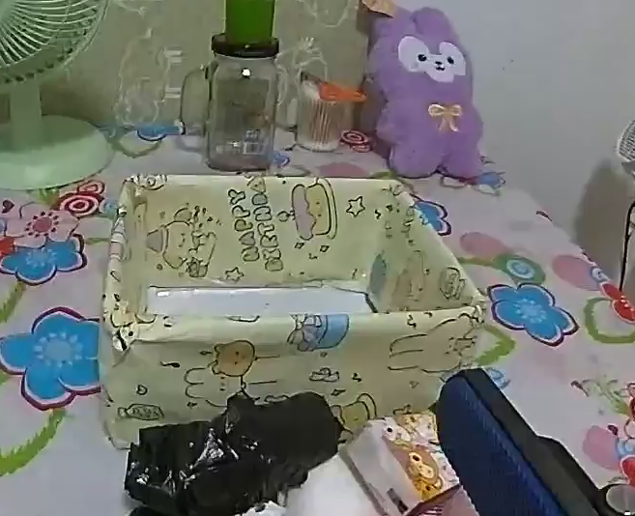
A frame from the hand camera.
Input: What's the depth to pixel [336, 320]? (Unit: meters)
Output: about 0.295 m
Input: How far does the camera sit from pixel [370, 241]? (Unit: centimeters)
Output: about 44.4 cm
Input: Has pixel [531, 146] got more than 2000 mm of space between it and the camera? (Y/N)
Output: N
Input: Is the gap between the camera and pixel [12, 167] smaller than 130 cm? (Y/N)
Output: Y
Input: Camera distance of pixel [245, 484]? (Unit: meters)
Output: about 0.265 m
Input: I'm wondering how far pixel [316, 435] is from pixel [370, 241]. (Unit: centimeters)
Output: about 18.6 cm
